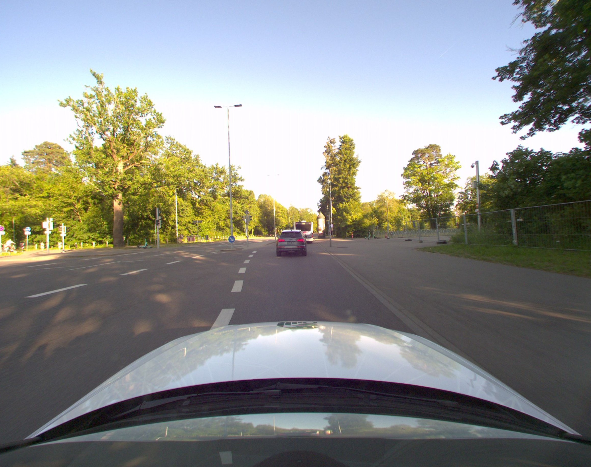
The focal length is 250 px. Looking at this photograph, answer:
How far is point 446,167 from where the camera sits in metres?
60.6

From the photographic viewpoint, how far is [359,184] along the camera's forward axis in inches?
2362

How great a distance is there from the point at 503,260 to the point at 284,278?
25.1 ft

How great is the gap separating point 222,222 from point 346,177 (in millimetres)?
33536

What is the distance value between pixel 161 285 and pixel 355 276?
5788 millimetres

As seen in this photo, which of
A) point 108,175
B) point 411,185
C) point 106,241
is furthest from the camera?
point 411,185

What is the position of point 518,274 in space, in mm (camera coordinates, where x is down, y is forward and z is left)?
(1061, 6553, -5852)

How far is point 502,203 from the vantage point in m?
13.9

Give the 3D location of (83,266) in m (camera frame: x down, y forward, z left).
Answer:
(1.50, 11.19, 9.69)

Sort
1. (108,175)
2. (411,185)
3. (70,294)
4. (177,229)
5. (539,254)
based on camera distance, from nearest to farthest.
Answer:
(70,294) < (539,254) < (108,175) < (177,229) < (411,185)

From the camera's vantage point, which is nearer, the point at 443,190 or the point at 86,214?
the point at 86,214

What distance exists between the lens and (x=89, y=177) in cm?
2479

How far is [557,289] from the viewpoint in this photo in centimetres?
506

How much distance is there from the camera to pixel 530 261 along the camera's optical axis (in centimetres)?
806

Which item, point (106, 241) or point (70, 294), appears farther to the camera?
point (106, 241)

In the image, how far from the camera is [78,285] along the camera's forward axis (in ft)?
22.7

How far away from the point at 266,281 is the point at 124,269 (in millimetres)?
6549

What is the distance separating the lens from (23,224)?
40010 millimetres

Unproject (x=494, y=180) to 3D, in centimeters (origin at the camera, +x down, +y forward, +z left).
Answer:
(-290, 1362, -1097)

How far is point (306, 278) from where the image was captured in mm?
7708

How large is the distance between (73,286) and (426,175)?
219 ft

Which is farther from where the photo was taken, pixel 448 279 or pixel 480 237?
pixel 480 237

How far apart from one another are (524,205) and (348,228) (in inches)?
1201
